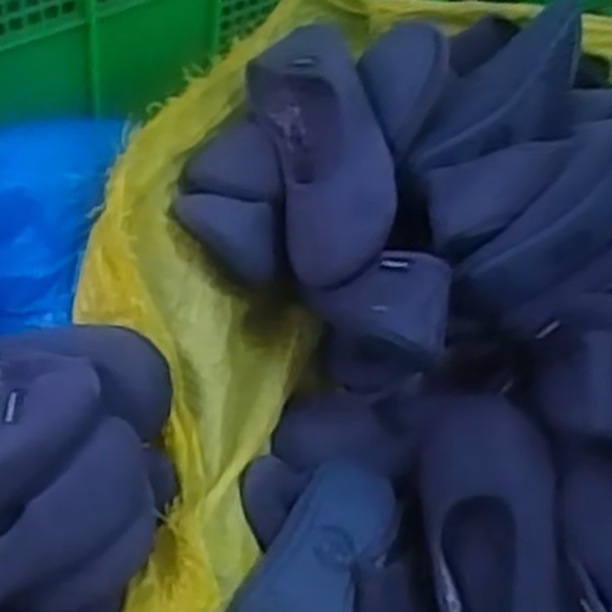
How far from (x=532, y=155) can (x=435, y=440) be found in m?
0.243

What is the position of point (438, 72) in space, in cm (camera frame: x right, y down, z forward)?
(11.2, -20.1, 87.7)

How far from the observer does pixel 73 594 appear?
626 millimetres

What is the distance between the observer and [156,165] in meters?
0.798

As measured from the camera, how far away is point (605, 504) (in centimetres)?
74.3

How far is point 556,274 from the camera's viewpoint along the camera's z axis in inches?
31.93

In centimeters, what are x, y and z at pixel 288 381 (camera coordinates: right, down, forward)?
(-1.6, 6.5, 83.3)

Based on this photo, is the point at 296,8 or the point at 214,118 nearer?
the point at 214,118

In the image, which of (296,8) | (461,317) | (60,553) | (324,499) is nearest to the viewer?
(60,553)

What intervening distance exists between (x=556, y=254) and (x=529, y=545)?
0.228 meters

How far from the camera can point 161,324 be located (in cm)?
75.3

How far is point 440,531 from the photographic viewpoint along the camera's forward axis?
2.507ft

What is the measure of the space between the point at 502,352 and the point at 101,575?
0.428 m

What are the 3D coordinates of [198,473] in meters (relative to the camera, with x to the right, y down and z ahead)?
(-0.082, 0.127, 0.723)

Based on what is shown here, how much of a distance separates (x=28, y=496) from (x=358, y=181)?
0.363 metres

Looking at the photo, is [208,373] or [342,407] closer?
[208,373]

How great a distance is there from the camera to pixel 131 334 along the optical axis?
0.738 m

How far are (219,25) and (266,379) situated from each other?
1.378 ft

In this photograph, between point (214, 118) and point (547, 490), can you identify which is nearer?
point (547, 490)

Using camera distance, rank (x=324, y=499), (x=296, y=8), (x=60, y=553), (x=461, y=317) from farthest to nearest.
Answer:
(x=296, y=8) → (x=461, y=317) → (x=324, y=499) → (x=60, y=553)

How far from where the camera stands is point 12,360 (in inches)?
26.66

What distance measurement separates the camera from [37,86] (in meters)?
0.889

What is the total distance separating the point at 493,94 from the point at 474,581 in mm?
414
